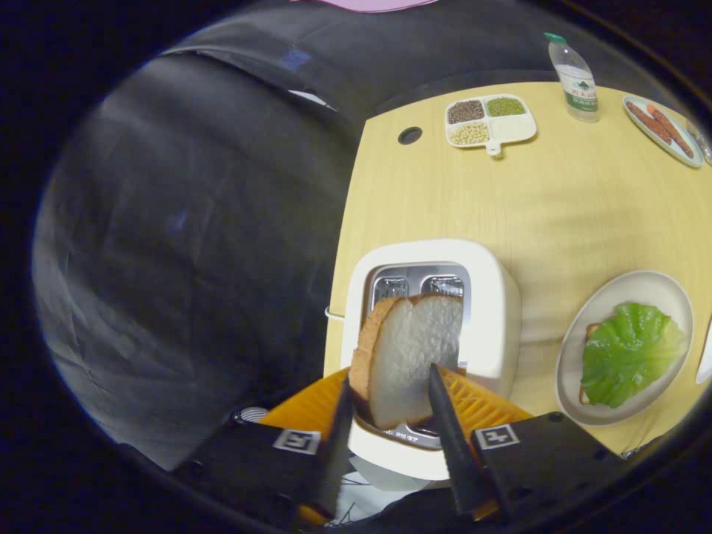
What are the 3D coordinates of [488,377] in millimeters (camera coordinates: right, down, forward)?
(72, 71, 108)

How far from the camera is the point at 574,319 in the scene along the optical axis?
17.0 centimetres

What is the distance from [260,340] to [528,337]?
634 mm

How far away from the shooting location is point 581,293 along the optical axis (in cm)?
18.7

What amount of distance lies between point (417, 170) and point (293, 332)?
1.938ft

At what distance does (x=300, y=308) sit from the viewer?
690 millimetres

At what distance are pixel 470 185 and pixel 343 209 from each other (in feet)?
1.445

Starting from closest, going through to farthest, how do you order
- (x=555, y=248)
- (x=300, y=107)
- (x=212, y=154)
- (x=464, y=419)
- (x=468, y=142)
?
(x=464, y=419) → (x=555, y=248) → (x=468, y=142) → (x=212, y=154) → (x=300, y=107)

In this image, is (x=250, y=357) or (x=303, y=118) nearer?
(x=303, y=118)

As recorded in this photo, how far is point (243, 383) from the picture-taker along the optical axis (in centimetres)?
58.8

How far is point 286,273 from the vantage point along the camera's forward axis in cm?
64.3

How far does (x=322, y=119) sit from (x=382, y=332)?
2.300ft

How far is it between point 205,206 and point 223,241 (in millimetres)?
107

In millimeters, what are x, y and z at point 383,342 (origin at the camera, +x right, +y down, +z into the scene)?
(13, 42, 112)

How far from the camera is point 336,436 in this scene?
0.071 m

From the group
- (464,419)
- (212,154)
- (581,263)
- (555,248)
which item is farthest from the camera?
(212,154)

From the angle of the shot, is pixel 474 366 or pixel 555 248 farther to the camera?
pixel 555 248

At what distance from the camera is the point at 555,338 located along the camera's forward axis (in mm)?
198

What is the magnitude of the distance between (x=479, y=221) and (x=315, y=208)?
18.35 inches

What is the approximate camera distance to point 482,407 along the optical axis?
0.256 ft

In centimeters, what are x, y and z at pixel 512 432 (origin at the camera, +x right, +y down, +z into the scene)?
(5.0, 6.5, 5.1)

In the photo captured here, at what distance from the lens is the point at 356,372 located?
0.109m

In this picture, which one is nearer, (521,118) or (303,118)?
(521,118)
